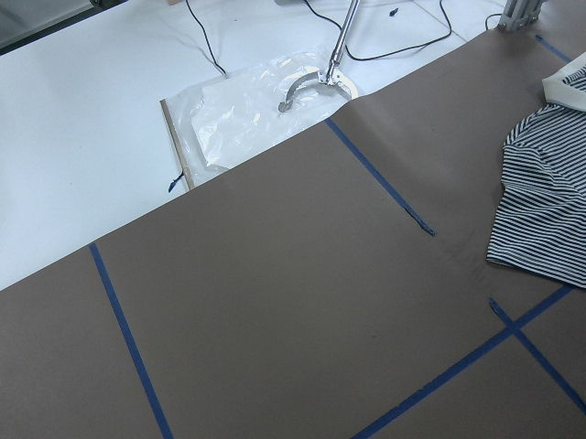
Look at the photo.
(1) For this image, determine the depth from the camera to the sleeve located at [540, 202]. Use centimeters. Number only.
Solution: 57.7
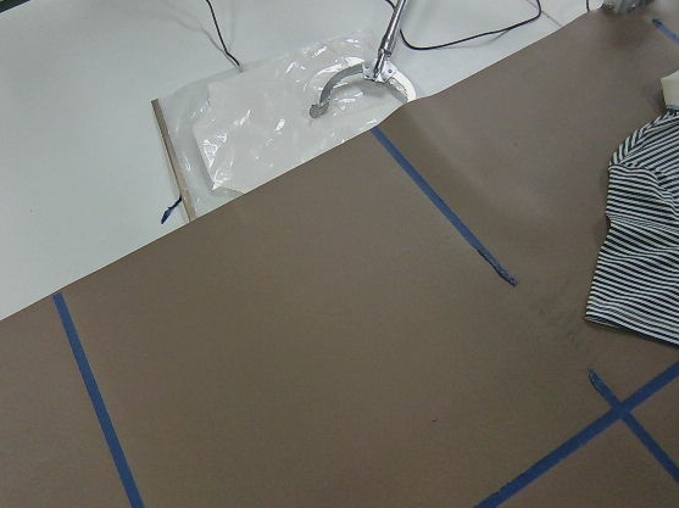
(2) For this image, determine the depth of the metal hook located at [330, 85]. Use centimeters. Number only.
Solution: 83.8
